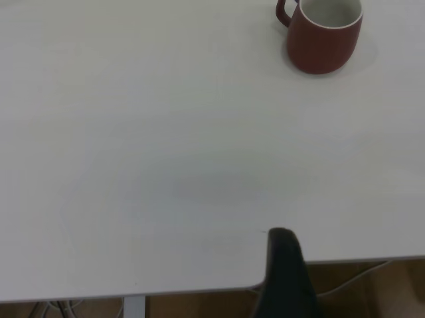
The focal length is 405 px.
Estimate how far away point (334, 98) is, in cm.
56.0
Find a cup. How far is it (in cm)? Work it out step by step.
Position in the image: (323, 33)
Opposite edges: (286, 37), (358, 37)
Size in pixels = 358 - 286 = 72 px
Physical size ≈ 9.2 cm
Depth = focal length × physical size / size in pixels = 405 × 9.2 / 72 = 51.7 cm
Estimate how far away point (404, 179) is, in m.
0.51
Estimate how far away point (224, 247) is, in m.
0.47
